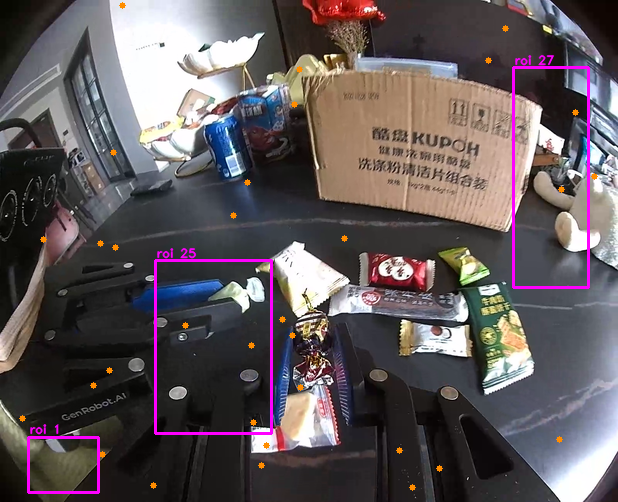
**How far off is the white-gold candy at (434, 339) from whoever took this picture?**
Roughly 144 millimeters.

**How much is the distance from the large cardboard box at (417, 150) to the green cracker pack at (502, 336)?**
Roughly 174 millimeters in a straight line.

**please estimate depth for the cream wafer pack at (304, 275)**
The camera is 179 millimeters from the cream wafer pack at (304, 275).

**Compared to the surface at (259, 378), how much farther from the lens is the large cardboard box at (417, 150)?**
Something like 112 millimeters.

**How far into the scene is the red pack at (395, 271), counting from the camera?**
It's roughly 177 millimeters from the lens.

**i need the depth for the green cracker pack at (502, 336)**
About 130 millimeters from the camera.

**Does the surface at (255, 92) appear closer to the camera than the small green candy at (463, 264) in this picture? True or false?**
False.

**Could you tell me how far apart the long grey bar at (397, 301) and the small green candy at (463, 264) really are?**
Roughly 75 millimeters.

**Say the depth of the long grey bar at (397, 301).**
It's roughly 162 millimeters from the lens.

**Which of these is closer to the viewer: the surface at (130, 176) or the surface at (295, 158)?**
It looks like the surface at (295, 158) is nearer.

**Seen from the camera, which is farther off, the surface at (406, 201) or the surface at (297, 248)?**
That would be the surface at (406, 201).

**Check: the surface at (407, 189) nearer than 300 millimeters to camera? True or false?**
True.

